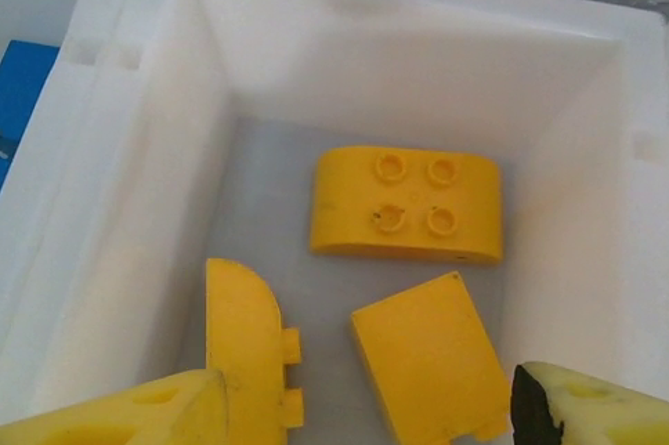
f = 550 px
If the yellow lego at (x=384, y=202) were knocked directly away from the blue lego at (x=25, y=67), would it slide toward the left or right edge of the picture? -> right
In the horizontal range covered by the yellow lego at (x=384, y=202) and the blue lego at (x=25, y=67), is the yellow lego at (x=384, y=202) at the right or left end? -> right
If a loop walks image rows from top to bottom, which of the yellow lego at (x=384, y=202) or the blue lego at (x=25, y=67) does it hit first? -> the blue lego
